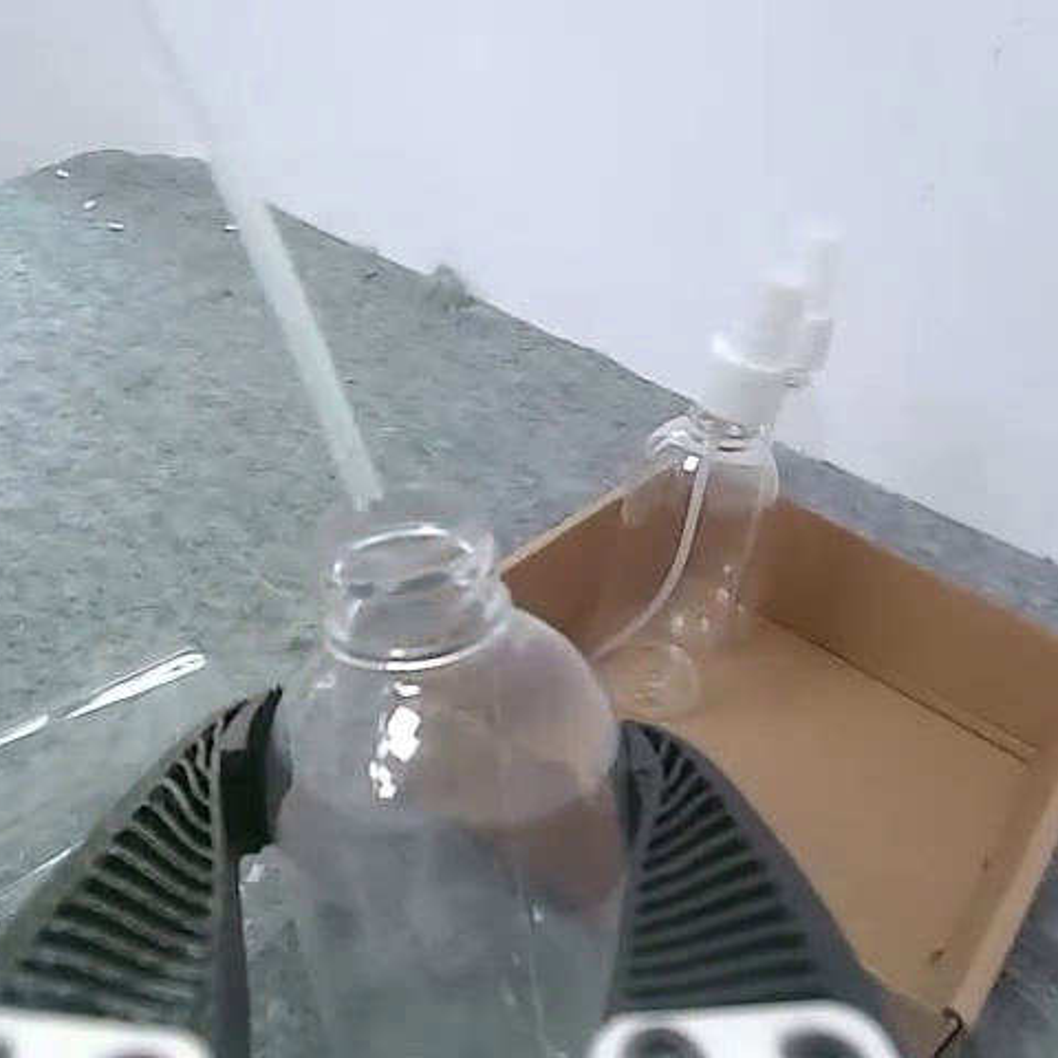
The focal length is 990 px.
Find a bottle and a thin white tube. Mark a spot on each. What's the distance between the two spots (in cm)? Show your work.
Bottle: pixel (450, 843), depth ~ 11.0 cm
Thin white tube: pixel (254, 208), depth ~ 64.4 cm
Gap across the image ~ 28.2 cm
Depth gap = 64.4 - 11.0 = 53.4 cm
Distance = sqrt(gap across the image**2 + depth gap**2) = sqrt(28.2**2 + 53.4**2) = 60.4 cm
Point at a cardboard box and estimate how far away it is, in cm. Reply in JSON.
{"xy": [907, 728], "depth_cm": 33.5}
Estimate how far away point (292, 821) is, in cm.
11.6
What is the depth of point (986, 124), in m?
0.383
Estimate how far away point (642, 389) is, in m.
0.519
